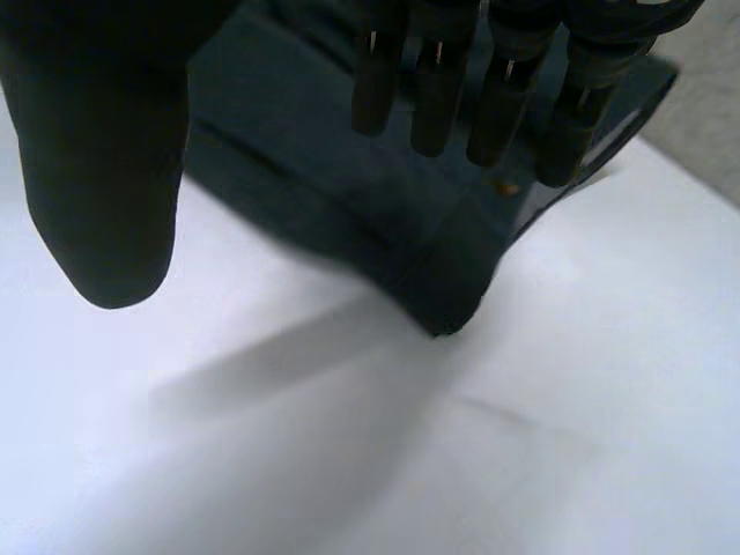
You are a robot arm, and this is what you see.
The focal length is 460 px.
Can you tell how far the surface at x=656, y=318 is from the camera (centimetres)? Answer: 30.4 centimetres
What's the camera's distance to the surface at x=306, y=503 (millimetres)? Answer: 172 millimetres
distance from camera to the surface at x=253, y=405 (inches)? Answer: 7.4 inches
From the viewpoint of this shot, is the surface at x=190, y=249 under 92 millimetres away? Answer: No
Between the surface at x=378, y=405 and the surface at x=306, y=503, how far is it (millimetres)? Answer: 50 millimetres
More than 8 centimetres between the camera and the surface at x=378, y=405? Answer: Yes
